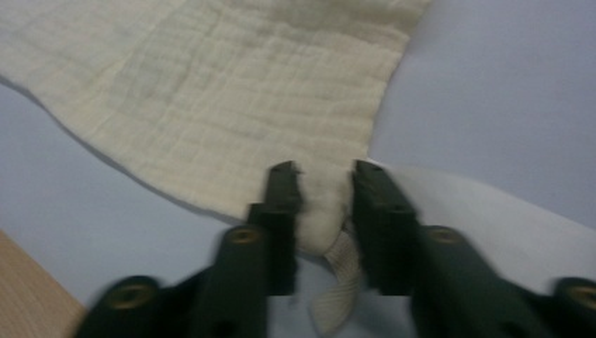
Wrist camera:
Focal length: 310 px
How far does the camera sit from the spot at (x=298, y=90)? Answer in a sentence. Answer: The distance between the lens and the spot at (x=298, y=90) is 13.6 centimetres.
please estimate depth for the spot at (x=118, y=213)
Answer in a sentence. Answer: The spot at (x=118, y=213) has a depth from the camera of 13.4 centimetres.
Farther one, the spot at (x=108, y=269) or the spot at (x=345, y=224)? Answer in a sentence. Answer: Out of the spot at (x=108, y=269) and the spot at (x=345, y=224), the one further from the camera is the spot at (x=108, y=269).
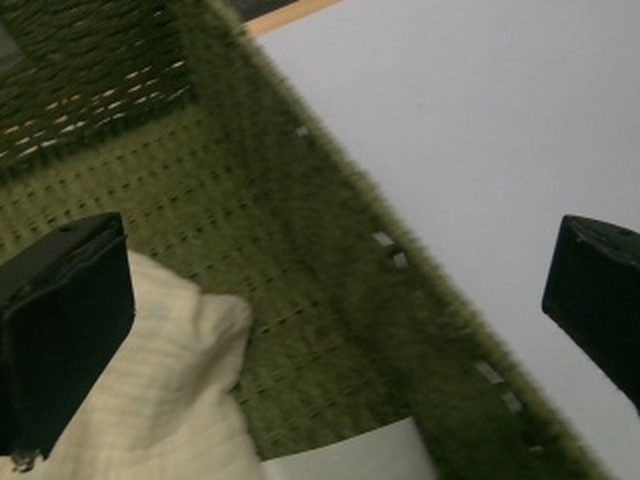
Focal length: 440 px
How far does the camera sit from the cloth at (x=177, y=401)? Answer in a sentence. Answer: The distance between the lens and the cloth at (x=177, y=401) is 20.2 centimetres.
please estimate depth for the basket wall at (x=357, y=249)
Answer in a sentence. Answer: The basket wall at (x=357, y=249) has a depth from the camera of 17.1 centimetres.
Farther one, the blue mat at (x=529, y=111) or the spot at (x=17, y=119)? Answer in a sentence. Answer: Out of the blue mat at (x=529, y=111) and the spot at (x=17, y=119), the one further from the camera is the blue mat at (x=529, y=111).
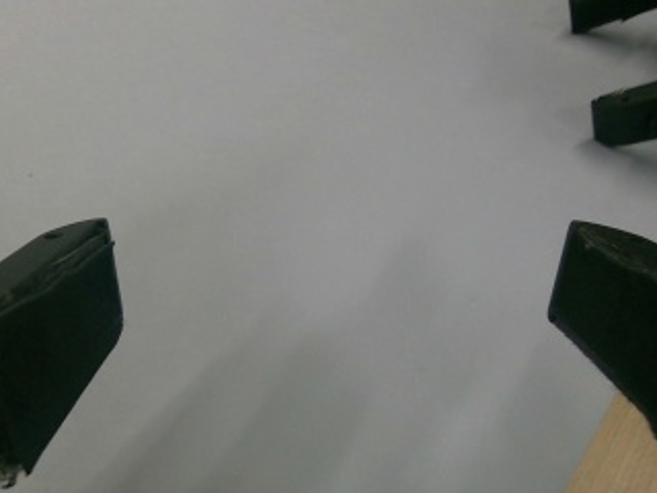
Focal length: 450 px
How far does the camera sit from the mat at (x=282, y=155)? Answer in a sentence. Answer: The distance between the lens and the mat at (x=282, y=155) is 18.5 centimetres.
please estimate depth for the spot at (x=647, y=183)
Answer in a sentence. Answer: The spot at (x=647, y=183) has a depth from the camera of 19.7 centimetres.
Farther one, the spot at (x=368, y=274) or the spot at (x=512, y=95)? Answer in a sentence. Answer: Out of the spot at (x=368, y=274) and the spot at (x=512, y=95), the one further from the camera is the spot at (x=512, y=95).
